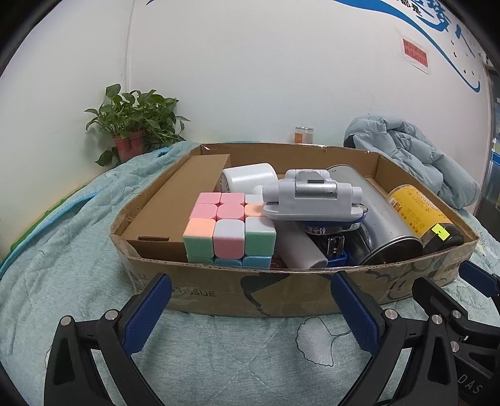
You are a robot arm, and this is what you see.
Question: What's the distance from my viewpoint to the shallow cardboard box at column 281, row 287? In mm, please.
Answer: 125 mm

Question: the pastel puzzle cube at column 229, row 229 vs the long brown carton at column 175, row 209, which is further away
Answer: the long brown carton

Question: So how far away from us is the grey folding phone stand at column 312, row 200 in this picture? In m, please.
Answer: 0.105 m

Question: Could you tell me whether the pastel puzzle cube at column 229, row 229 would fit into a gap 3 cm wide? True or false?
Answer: true

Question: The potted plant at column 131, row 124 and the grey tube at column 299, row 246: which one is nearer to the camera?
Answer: the grey tube

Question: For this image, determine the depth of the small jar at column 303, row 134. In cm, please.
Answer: 74.4 cm

